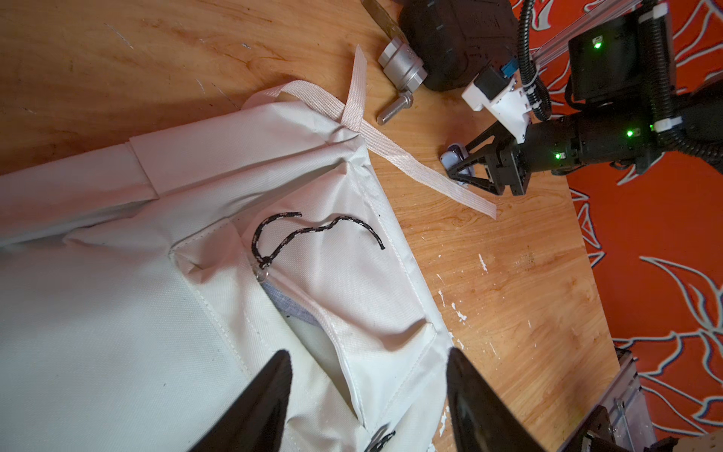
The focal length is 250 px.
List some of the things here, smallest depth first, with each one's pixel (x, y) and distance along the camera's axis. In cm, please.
white fabric bag: [145, 281], 15.2 cm
gray cloth: [287, 306], 17.8 cm
metal cylinder: [400, 63], 33.8 cm
black plastic case: [455, 40], 35.6 cm
metal bolt: [404, 100], 35.7 cm

